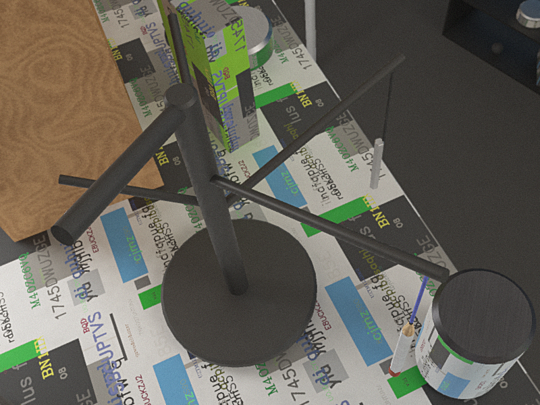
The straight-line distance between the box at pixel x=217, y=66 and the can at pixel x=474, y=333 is 12.4 inches.
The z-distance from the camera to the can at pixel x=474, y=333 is 17.5 inches.
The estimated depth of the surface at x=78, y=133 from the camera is 21.8 inches.
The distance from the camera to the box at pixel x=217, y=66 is 22.3 inches.
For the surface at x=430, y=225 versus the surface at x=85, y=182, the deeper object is the surface at x=430, y=225.
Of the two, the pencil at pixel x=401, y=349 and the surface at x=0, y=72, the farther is the surface at x=0, y=72.
